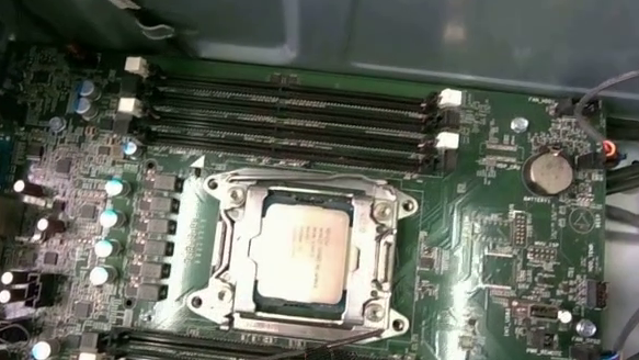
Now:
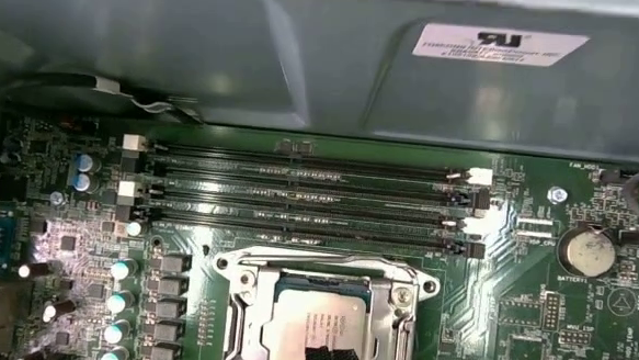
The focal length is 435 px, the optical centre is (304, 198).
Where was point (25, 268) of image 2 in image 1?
[21, 183]
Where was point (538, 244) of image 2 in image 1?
[505, 168]
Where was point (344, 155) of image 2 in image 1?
[329, 87]
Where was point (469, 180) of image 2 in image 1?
[441, 102]
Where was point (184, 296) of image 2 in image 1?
[175, 217]
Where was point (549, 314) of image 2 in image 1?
[518, 231]
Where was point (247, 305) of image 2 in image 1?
[236, 220]
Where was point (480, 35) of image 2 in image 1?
out of view
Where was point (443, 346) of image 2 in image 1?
[422, 262]
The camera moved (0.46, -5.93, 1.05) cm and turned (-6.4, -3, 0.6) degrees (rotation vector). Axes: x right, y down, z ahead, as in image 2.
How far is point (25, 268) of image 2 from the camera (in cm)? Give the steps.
In image 1: (21, 183)
Lens distortion: small
Corrected for the turn = (21, 183) rotated by (6.4, 3, -0.6) degrees = (50, 138)
Disparity in y = 138 - 268 = -130 px
Pixels from centre = 138 - 198 = -60 px
Depth = (focal length × move down - pixels from centre × move ahead) / disparity = (435 × (-5.93) - (-60) × 1.05) / (-130) = (-2579.55 - (-63)) / (-130) = -2516.55 / (-130) = 19.4 cm
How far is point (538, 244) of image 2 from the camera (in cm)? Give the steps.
In image 1: (505, 168)
Lens distortion: small
Corrected for the turn = (505, 168) rotated by (6.4, 3, -0.6) degrees = (536, 115)
Disparity in y = 115 - 244 = -129 px
Pixels from centre = 115 - 198 = -83 px
Depth = (focal length × move down - pixels from centre × move ahead) / disparity = (435 × (-5.93) - (-83) × 1.05) / (-129) = (-2579.55 - (-87.15)) / (-129) = -2492.4 / (-129) = 19.3 cm
